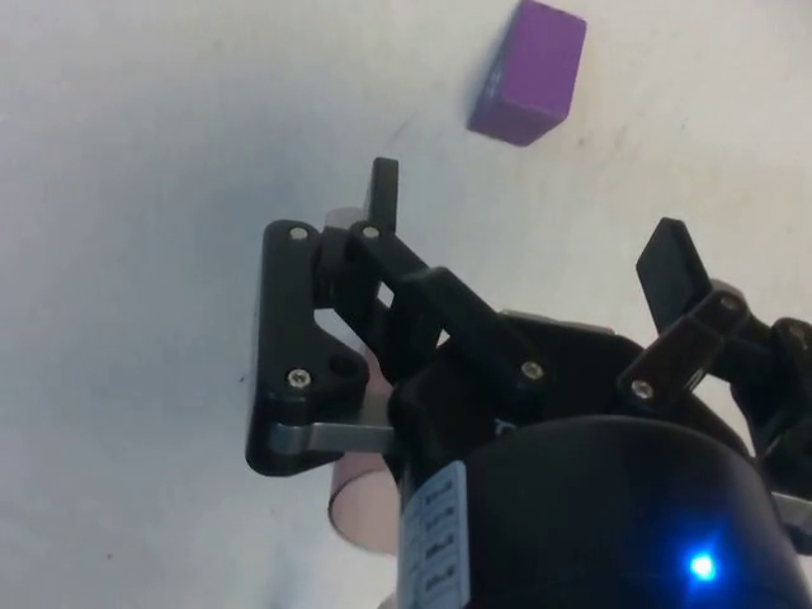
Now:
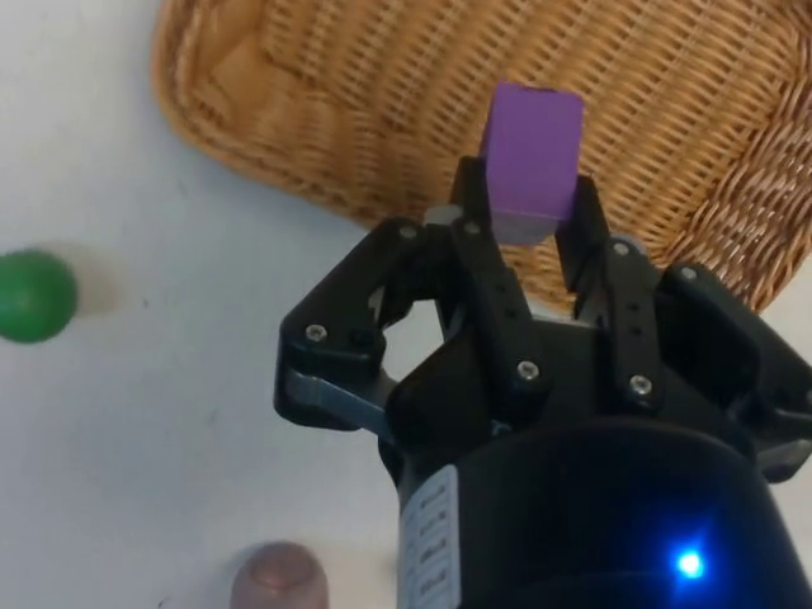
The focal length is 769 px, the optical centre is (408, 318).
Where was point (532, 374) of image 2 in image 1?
moved
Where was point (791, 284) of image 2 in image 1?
out of view
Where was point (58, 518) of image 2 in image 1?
[155, 231]
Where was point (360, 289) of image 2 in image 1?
moved
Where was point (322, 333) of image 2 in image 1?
moved
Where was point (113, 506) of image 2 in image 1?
[229, 232]
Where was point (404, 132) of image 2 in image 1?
out of view
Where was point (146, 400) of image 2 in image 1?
[321, 82]
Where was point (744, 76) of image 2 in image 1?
out of view
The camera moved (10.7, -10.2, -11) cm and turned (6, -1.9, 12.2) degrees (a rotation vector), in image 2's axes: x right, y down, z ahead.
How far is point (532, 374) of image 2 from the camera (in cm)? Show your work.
In image 1: it moved, so can't triangulate
Depth: about 13.6 cm
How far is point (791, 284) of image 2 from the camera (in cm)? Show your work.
In image 1: out of view, so can't triangulate
Depth: about 44.2 cm
